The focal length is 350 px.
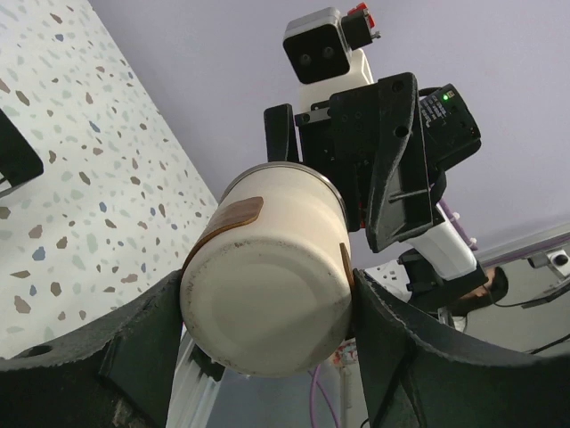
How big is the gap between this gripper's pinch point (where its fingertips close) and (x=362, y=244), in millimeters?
727

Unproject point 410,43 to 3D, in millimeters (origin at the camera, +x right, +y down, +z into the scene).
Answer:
(227, -329, 654)

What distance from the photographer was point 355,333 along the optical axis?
0.127 meters

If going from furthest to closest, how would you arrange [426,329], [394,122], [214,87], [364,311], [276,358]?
[214,87], [394,122], [276,358], [364,311], [426,329]

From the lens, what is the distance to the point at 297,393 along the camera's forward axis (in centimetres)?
78.2

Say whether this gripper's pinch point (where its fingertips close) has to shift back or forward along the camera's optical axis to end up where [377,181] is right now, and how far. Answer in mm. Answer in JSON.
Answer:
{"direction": "forward", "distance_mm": 42}

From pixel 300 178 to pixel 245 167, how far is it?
65.3 cm

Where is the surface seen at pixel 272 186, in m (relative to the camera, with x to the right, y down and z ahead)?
(-0.008, -0.013, 0.155)

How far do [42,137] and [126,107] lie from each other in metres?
0.210

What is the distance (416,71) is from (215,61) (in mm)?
405

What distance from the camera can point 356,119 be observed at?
9.52 inches

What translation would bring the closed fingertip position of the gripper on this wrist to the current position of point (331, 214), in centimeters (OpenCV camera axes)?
(2.6, -2.5, 0.5)

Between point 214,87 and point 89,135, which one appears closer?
point 89,135

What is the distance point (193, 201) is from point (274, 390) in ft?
1.362

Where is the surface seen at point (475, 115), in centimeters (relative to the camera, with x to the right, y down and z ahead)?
(36.9, -20.3, 68.9)

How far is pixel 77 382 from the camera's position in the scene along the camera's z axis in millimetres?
63

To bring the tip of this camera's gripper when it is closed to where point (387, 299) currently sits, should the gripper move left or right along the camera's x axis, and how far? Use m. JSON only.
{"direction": "right", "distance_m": 0.038}

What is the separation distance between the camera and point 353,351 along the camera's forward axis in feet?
3.350

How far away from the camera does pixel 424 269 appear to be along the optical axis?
1.835 ft

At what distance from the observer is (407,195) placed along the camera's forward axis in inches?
8.64

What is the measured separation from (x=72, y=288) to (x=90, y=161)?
19.4cm

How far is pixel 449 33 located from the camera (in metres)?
0.638

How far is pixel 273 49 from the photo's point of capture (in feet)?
2.284

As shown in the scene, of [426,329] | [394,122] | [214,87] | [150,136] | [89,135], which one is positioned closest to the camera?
[426,329]

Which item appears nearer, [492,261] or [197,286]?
[197,286]

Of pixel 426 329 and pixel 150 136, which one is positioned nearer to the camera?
pixel 426 329

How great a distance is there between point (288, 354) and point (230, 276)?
40 millimetres
